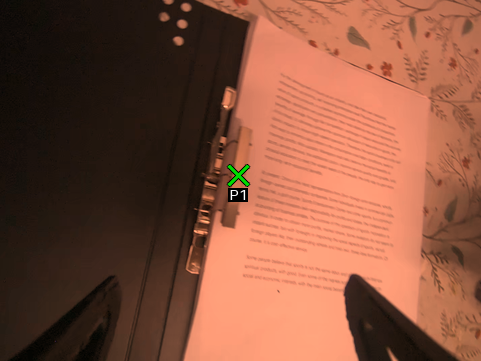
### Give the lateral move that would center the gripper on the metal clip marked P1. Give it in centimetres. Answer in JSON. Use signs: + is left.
{"left_cm": -0.6}

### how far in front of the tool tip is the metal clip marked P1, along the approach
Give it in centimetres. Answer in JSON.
{"result_cm": 7.8}

